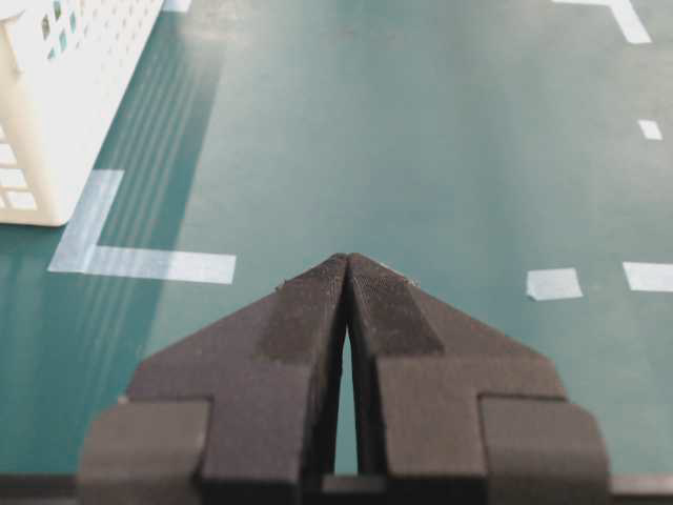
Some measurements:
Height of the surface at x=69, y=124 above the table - 4.6 cm
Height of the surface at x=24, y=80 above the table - 8.9 cm
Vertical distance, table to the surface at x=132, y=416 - 19.0 cm
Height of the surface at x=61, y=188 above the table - 2.4 cm
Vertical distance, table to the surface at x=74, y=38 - 7.7 cm
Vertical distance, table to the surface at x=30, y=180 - 3.7 cm
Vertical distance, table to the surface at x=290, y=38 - 0.0 cm
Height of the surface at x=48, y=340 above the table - 0.0 cm
